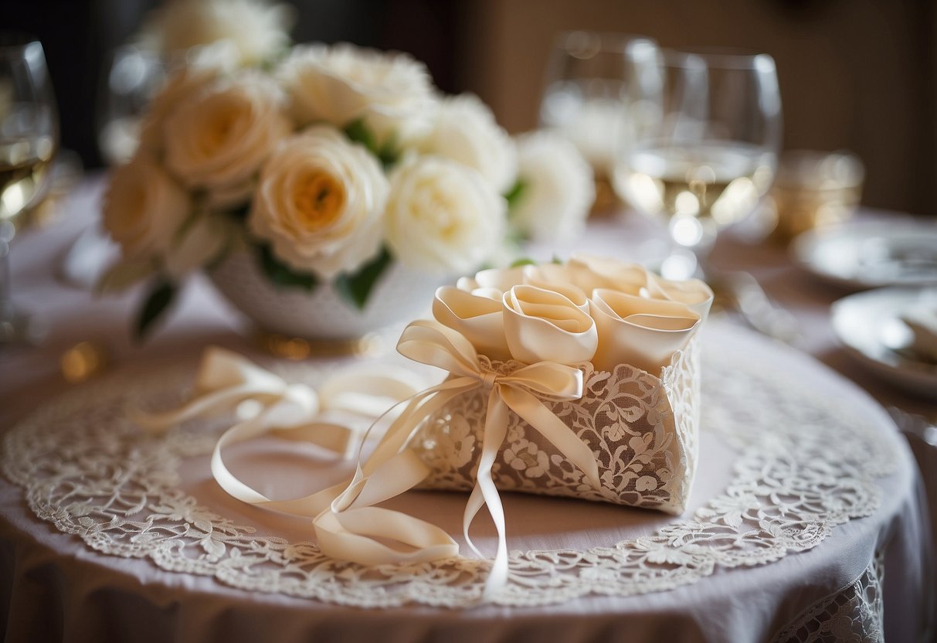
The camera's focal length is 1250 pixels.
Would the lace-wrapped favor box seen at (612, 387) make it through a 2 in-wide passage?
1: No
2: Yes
1
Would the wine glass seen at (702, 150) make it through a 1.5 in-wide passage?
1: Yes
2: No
2
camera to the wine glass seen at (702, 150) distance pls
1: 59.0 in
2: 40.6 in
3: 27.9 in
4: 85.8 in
3
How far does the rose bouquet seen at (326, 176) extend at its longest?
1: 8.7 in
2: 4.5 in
1
